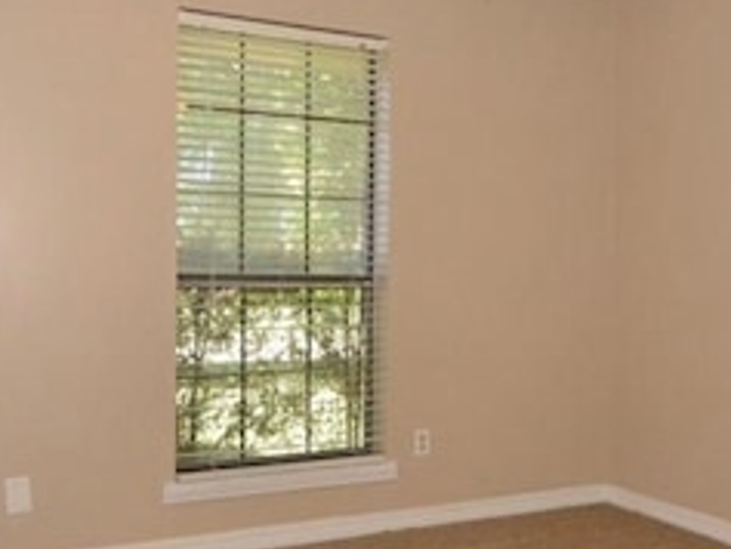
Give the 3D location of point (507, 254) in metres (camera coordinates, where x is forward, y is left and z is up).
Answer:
(4.39, -0.66, 0.10)

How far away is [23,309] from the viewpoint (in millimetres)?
3526

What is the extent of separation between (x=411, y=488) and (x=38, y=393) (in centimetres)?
160

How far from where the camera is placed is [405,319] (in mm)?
4170

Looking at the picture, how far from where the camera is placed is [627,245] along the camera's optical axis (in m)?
4.56

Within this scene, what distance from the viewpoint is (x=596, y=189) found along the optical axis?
4.60 meters

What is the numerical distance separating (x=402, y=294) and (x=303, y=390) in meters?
0.58

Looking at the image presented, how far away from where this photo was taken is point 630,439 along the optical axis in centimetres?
453

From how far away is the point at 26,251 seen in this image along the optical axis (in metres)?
3.52

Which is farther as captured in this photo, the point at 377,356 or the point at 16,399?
the point at 377,356

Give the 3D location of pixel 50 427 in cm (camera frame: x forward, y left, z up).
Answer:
(358, 112, -54)

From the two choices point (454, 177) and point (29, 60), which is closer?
point (29, 60)

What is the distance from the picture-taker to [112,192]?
12.0 ft

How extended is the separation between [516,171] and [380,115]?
2.33ft

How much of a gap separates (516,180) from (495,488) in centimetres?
141

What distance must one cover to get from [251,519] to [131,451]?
1.84 ft

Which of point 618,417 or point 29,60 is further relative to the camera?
point 618,417

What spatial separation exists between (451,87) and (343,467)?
67.2 inches

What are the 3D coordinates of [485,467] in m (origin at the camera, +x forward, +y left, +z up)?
(4.36, -0.55, -0.86)

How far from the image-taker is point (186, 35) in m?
3.80

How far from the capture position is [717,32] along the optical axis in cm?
403
